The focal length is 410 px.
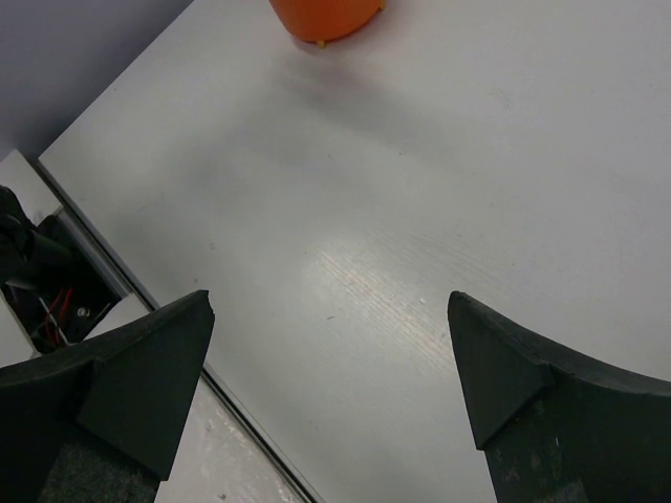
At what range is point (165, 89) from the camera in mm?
591

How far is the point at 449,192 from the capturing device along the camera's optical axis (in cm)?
38.1

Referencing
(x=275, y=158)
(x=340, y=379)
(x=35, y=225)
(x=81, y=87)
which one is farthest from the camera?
(x=81, y=87)

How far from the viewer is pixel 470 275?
344mm

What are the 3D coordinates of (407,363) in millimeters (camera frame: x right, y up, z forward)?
(51, -92, 332)

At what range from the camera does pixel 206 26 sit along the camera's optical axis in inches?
24.61

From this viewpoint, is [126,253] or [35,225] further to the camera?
[35,225]

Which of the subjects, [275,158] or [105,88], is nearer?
[275,158]

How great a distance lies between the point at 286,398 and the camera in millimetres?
352

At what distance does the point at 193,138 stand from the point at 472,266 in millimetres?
385

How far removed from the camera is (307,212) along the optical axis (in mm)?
424

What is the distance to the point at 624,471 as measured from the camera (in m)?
0.058

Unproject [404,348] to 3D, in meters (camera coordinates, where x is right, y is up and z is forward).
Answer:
(0.049, -0.082, 0.337)

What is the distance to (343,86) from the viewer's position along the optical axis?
48.0 centimetres

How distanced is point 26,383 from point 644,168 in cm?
41.0

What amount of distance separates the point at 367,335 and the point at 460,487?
0.426 ft

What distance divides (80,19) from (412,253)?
629 millimetres

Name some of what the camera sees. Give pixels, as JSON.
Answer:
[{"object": "cup", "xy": [325, 15]}]
